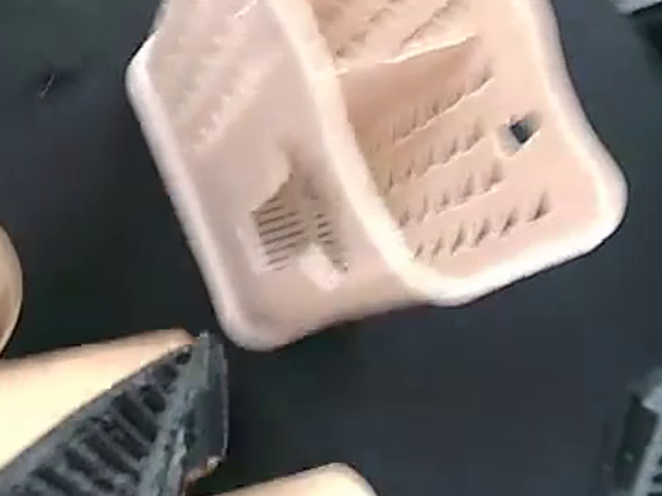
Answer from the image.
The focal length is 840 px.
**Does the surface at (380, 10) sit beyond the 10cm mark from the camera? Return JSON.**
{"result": true}

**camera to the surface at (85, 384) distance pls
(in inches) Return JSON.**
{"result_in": 10.7}

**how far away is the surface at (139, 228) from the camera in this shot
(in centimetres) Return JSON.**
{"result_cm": 34.3}

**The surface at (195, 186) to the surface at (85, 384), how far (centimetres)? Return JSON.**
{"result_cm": 10.1}

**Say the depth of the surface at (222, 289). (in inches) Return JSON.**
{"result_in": 13.6}

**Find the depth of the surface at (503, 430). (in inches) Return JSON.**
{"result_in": 15.8}

